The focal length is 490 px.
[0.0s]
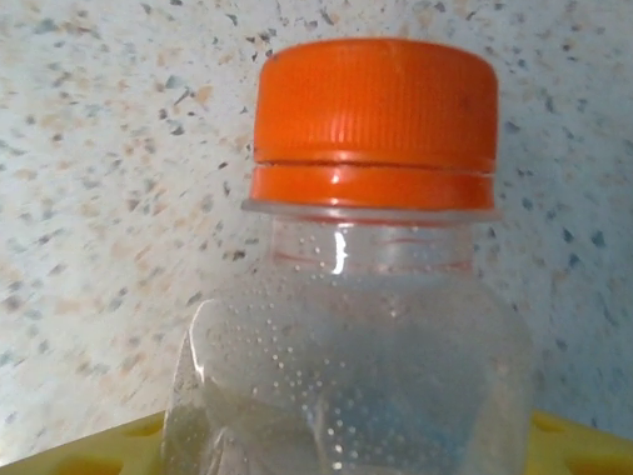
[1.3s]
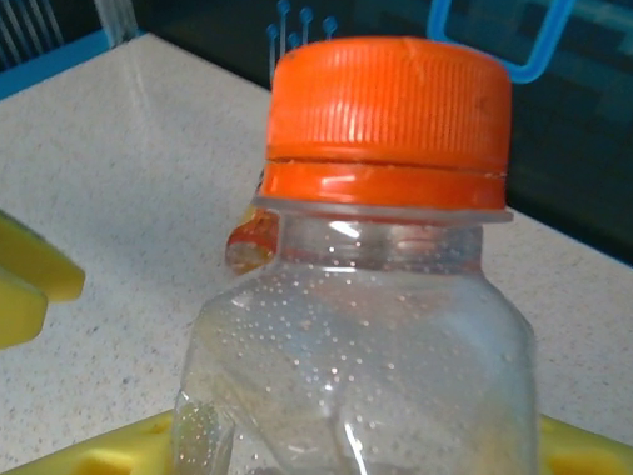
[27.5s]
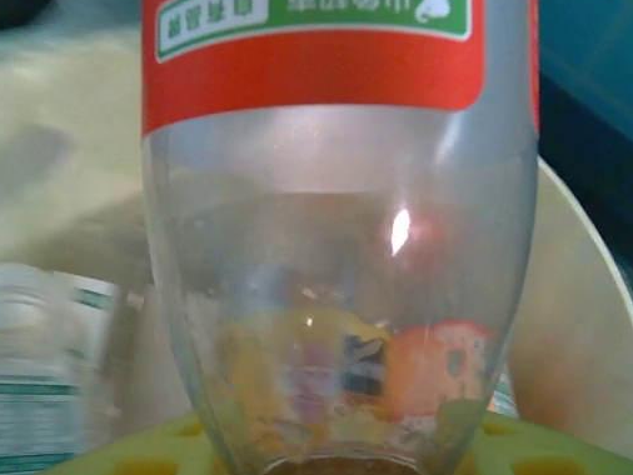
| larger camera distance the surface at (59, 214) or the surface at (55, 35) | surface at (59, 214) |
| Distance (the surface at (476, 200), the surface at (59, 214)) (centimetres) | 22 |
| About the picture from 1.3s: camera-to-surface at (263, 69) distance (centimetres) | 73 |
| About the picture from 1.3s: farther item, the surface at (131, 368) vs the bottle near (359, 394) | surface at (131, 368) |
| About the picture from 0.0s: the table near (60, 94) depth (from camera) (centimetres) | 11 |
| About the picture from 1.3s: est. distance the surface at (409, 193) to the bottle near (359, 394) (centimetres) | 3 |
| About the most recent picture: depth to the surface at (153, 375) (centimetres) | 23 |
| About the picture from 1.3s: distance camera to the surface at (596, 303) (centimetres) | 50 |
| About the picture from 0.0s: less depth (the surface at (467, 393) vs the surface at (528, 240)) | surface at (467, 393) |
